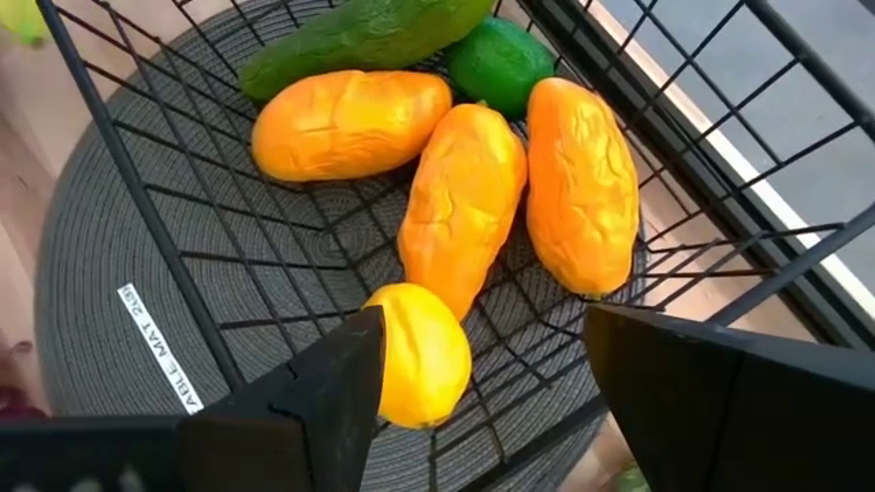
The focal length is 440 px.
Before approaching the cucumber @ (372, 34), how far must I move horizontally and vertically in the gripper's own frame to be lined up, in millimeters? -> Left 50 mm, up 79 mm.
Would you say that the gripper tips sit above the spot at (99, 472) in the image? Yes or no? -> Yes.
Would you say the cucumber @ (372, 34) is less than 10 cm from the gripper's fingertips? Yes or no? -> No.
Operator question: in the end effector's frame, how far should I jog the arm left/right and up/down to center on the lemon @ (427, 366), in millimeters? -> Left 19 mm, down 60 mm.
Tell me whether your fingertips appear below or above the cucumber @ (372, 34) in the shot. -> Below.
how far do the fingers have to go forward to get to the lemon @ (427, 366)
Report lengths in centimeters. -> ~6.5 cm.
